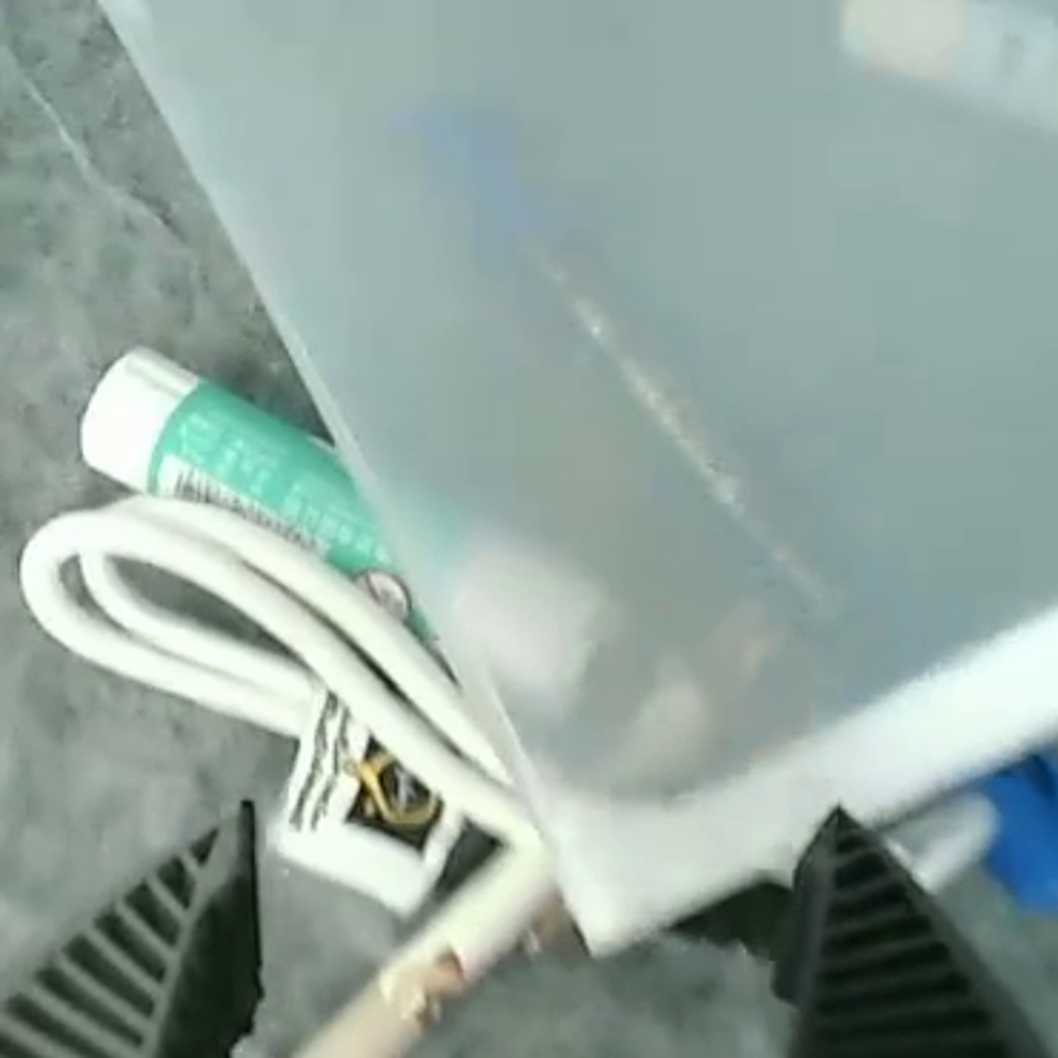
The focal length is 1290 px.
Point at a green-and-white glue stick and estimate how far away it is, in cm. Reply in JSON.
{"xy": [167, 430], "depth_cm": 19.3}
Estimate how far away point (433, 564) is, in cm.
19.8
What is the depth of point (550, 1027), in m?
0.195
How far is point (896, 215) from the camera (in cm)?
18.5
